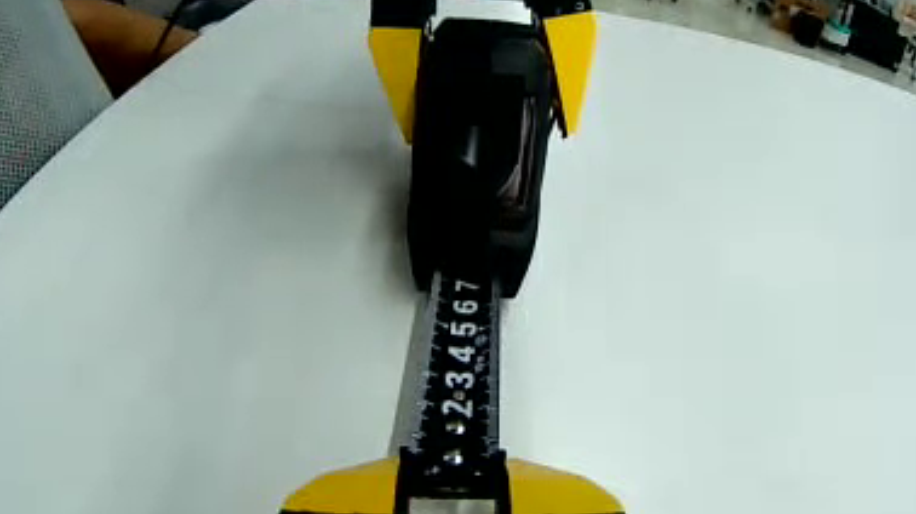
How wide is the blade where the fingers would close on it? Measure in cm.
2.2 cm
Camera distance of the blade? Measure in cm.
12.2 cm
